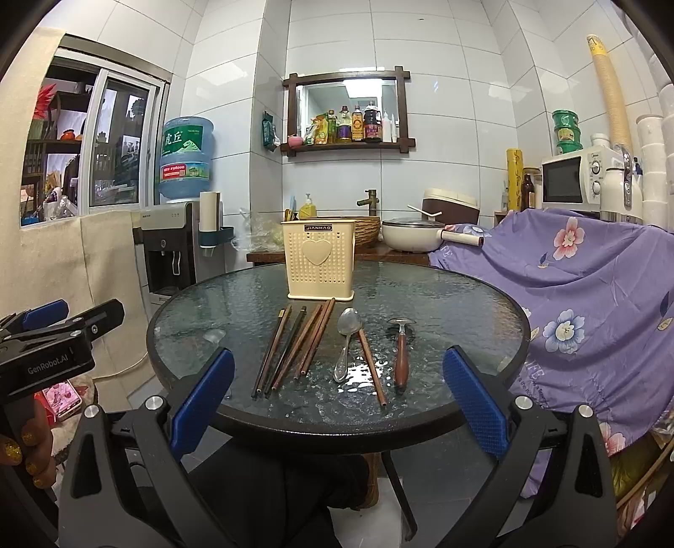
Q: What's the camera depth reading for the spot at pixel (306, 278)? (in centimeters) Leave out the unit.
A: 51.5
Q: What's the distance from my viewpoint to the spot at pixel (302, 395)? (in centimeters) Leave out the unit.
A: 23.8
Q: Which one's further back, the spot at pixel (495, 75) or the spot at pixel (394, 359)?
A: spot at pixel (495, 75)
